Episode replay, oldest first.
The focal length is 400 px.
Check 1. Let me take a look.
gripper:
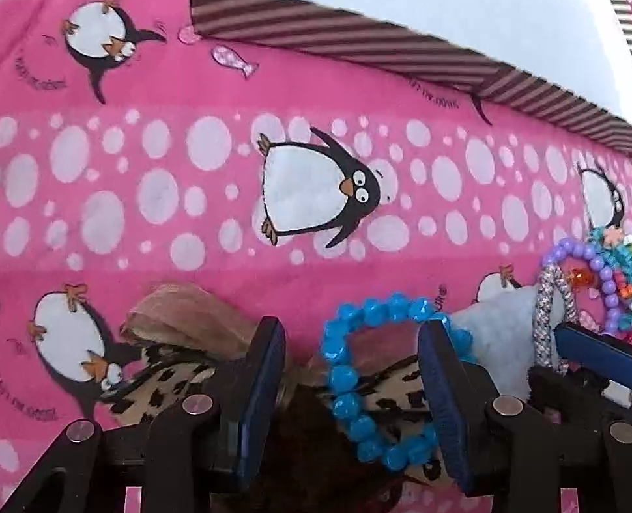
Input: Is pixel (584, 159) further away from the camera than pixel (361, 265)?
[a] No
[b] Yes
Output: b
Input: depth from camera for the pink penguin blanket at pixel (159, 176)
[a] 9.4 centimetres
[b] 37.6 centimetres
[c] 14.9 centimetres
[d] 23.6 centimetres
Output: c
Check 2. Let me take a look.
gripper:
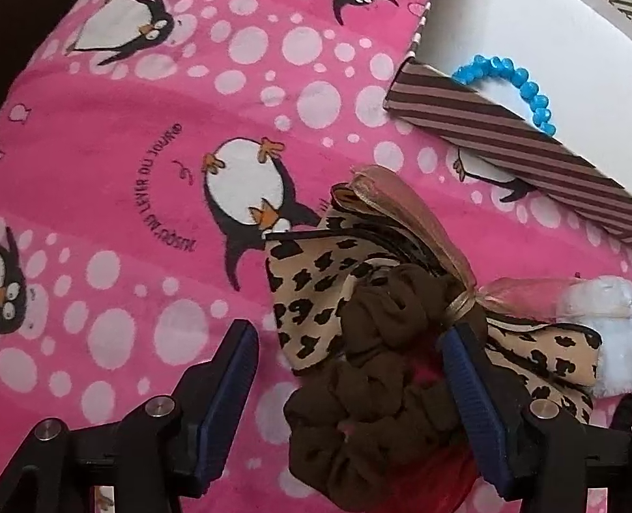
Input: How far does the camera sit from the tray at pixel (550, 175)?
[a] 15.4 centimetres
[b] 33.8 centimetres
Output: a
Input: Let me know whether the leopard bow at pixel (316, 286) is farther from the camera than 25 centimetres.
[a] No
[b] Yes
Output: a
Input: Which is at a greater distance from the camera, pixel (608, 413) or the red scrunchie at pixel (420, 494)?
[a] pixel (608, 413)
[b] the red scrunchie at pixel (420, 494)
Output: a
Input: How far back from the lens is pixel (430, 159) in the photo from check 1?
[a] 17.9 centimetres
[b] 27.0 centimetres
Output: a
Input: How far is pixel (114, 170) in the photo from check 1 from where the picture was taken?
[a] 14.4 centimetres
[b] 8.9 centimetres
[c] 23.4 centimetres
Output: a
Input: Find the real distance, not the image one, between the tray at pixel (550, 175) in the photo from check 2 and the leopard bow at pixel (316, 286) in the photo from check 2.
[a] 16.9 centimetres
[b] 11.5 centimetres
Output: b
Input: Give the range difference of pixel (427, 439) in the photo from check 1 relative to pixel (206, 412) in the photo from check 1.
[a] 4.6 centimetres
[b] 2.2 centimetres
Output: a
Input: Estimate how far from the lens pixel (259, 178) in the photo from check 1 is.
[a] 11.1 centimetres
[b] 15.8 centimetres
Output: b
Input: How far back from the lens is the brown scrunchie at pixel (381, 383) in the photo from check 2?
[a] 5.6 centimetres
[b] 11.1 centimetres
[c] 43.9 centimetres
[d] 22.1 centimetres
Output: b
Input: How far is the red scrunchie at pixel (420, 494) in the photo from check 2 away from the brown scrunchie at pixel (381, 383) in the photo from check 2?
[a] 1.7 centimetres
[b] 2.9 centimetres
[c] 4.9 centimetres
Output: c
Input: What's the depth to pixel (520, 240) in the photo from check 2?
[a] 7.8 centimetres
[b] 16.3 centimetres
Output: b
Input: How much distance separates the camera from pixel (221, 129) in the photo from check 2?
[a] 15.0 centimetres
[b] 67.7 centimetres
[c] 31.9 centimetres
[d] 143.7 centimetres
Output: a
